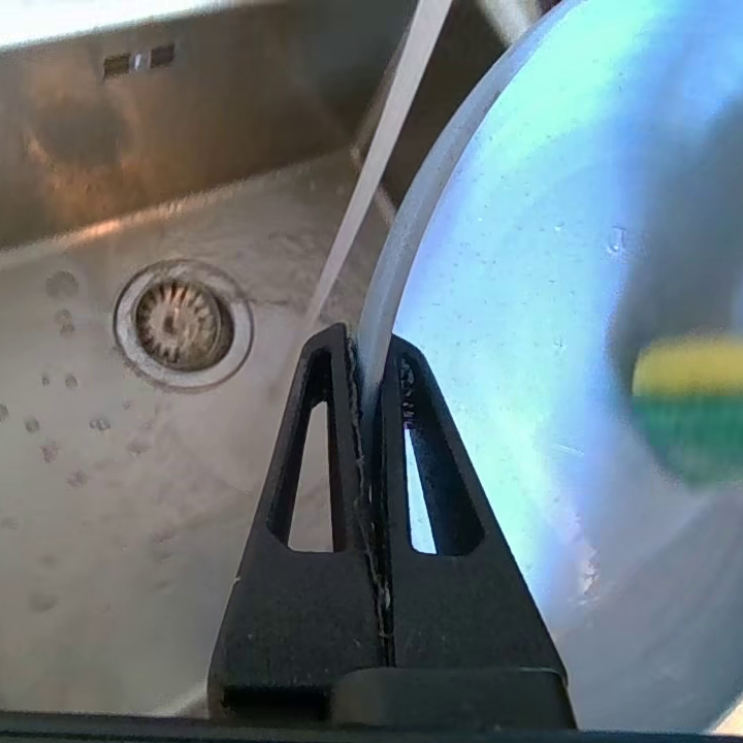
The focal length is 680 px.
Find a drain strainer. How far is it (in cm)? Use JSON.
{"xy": [184, 328], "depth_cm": 58.8}
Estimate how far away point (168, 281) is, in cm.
60.0
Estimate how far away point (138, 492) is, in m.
0.525
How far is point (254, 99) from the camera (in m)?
0.552
